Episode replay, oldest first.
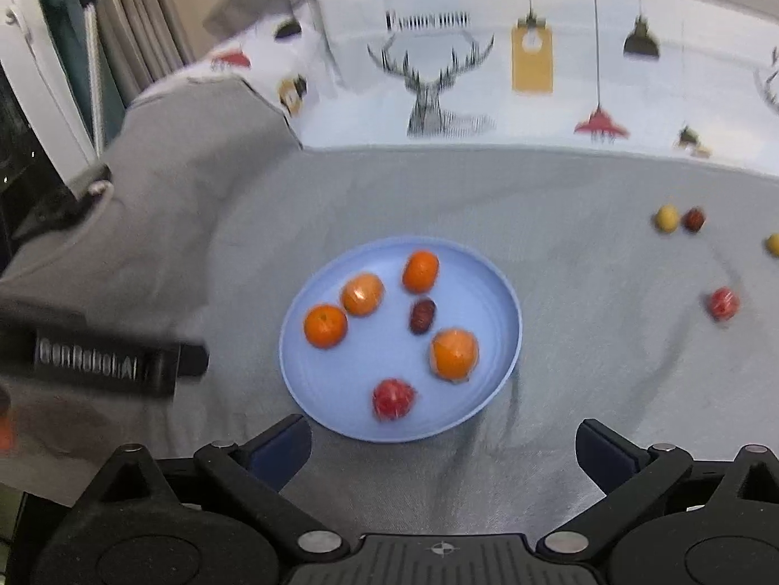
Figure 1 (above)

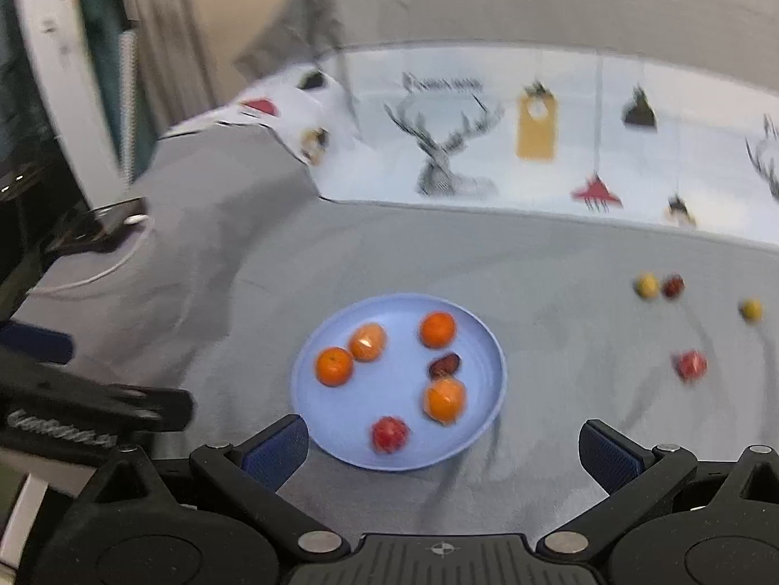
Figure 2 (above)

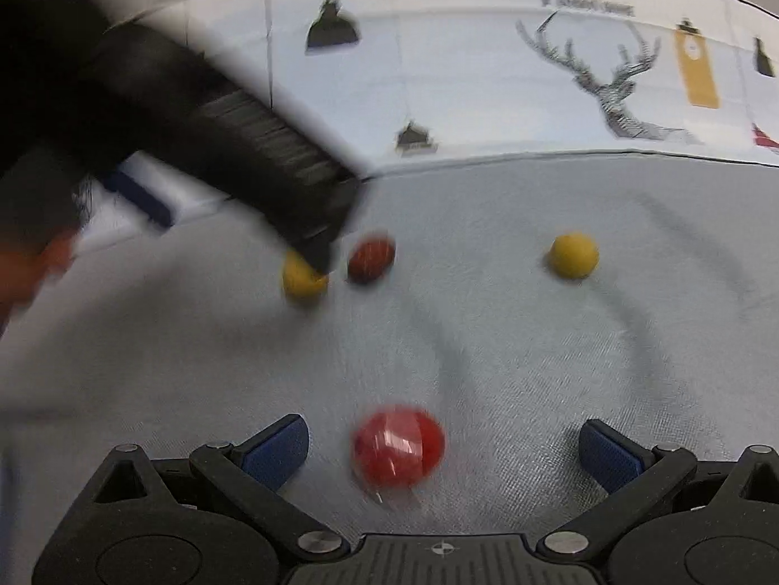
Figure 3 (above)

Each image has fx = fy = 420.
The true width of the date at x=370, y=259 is 0.023 meters.
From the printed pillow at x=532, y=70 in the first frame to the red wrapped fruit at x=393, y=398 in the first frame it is 0.514 meters.
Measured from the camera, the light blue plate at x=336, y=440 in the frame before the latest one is 0.352 meters away.
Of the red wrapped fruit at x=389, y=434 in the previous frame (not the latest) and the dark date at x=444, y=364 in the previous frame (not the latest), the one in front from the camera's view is the red wrapped fruit.
